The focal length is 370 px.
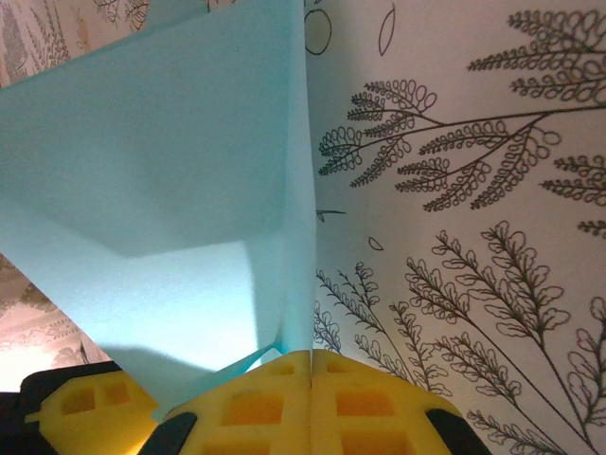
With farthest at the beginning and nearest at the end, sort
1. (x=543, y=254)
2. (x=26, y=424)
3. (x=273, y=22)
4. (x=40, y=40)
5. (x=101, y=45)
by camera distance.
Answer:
(x=40, y=40) → (x=101, y=45) → (x=26, y=424) → (x=273, y=22) → (x=543, y=254)

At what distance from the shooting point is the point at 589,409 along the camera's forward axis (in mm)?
61

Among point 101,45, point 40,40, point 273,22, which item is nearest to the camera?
point 273,22

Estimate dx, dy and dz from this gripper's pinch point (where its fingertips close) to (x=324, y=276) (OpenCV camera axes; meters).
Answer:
(0.004, -0.022, 0.008)

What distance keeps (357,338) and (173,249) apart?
0.055 metres

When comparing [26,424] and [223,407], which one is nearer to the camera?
[223,407]

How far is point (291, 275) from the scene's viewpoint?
10.5cm

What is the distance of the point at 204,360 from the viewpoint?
120mm

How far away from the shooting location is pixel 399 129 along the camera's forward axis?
0.073m

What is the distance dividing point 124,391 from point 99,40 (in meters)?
0.161

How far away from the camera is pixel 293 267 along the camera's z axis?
0.341 ft

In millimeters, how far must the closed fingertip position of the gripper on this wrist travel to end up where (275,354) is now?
30

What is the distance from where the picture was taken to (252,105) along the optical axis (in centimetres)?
9.0

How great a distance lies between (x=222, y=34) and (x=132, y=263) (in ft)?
0.205

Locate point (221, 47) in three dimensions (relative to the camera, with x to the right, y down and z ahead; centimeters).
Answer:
(-2.0, -4.1, 8.5)

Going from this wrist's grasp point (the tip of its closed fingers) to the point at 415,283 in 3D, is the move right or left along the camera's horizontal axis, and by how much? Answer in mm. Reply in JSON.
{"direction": "right", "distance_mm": 22}

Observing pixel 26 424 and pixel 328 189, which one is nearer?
pixel 328 189

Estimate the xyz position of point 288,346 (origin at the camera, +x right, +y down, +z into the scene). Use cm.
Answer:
(-0.5, 3.6, 11.3)

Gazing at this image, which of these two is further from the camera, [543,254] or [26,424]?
[26,424]

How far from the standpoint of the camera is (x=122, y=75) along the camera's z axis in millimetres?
84

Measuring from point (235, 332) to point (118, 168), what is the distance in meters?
0.059

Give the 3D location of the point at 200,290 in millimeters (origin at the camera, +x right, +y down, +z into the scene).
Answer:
(-31, 18, 107)

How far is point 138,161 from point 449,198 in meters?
0.072

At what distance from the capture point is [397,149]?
0.074 meters

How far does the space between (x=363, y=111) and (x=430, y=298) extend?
0.137 ft

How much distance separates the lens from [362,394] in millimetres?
71

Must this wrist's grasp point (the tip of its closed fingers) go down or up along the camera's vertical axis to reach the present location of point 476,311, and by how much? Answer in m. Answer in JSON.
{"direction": "up", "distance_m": 0.019}
